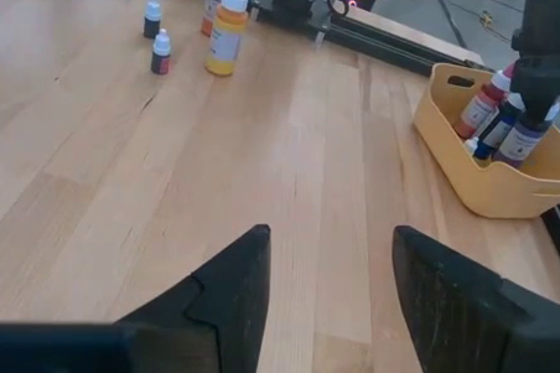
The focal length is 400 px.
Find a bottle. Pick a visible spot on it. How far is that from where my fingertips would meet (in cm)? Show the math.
Where the fingertips would meet: at (329, 253), depth ≈ 10.9 cm
Bottle: at (232, 11), depth ≈ 41.7 cm
Forward = object depth − fingertip depth = 41.7 − 10.9 = 30.8 cm
Right of the fingertips ≈ -7.1 cm
Down from the fingertips ≈ -19.8 cm
Straight-line distance = √(forward² + right² + down²) = √(30.8² + (-7.1)² + (-19.8)²) = 37.3 cm
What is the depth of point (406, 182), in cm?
44.2
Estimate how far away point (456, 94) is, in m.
0.53
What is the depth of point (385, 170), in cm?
44.6
